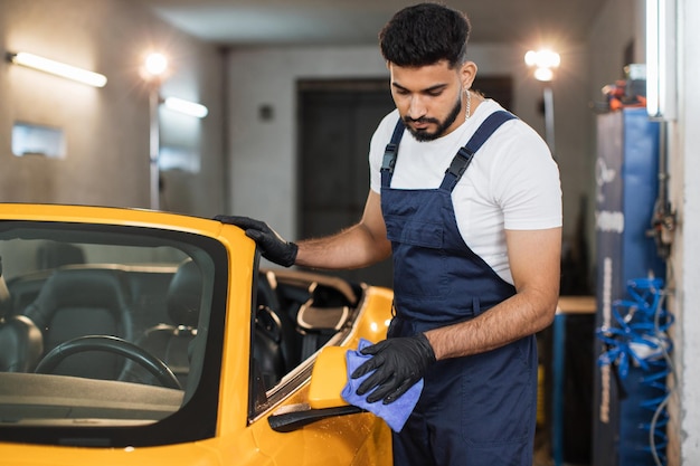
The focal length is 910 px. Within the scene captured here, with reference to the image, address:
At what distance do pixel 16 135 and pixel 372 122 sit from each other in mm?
6047

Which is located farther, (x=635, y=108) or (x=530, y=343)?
(x=635, y=108)

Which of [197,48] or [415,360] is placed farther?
[197,48]

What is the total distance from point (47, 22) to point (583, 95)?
6.54m

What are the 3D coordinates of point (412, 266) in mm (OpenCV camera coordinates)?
(139, 75, 2043)

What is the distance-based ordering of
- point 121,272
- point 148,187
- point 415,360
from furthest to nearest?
point 148,187 → point 121,272 → point 415,360

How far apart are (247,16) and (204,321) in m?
8.14

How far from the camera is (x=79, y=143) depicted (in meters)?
7.52

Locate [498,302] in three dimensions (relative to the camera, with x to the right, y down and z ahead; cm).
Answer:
(33, 16, 204)

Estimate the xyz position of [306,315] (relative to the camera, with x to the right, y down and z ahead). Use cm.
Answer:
(-14, 27, 295)

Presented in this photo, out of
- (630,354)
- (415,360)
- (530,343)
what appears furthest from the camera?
(630,354)

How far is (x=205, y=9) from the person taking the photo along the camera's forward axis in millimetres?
9109

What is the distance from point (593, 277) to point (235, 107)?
5553 mm

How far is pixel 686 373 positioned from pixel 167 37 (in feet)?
25.5

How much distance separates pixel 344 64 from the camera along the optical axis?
11.8 metres

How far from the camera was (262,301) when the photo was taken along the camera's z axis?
2965 millimetres

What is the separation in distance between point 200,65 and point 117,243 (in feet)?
30.9

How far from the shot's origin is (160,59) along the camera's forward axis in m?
7.38

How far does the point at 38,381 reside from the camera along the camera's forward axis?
1.74 meters

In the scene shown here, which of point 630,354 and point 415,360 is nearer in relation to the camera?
point 415,360

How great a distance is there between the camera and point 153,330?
7.44ft

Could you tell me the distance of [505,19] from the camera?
976 cm

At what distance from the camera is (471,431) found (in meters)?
2.00
